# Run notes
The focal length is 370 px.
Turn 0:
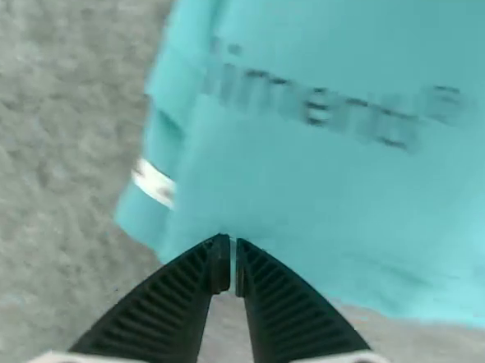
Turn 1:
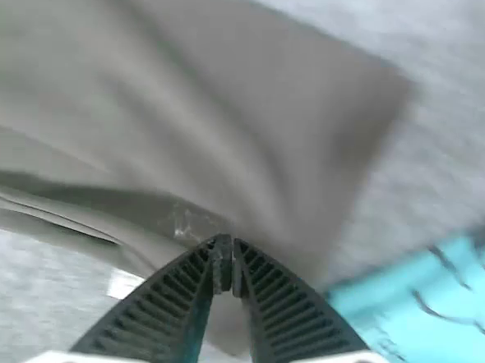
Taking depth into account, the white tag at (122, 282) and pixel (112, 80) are 11.3 centimetres apart.
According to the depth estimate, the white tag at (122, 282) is 21.7 centimetres from the camera.
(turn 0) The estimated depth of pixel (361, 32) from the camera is 11.9 centimetres.
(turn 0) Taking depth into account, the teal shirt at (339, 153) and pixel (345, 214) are 2.5 centimetres apart.
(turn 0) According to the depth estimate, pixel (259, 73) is 12.5 centimetres from the camera.
